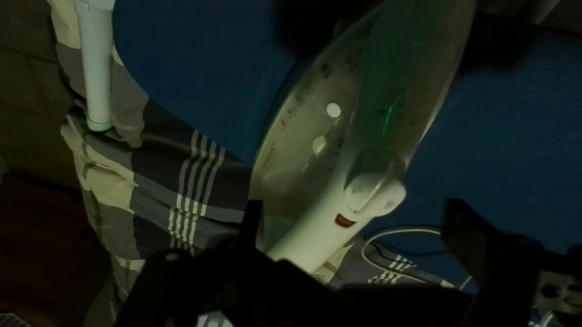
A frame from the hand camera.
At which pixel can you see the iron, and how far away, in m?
(314, 136), 0.232 m
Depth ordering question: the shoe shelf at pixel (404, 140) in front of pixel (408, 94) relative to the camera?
Not visible
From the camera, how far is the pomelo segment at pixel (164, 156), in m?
Pomelo segment not visible
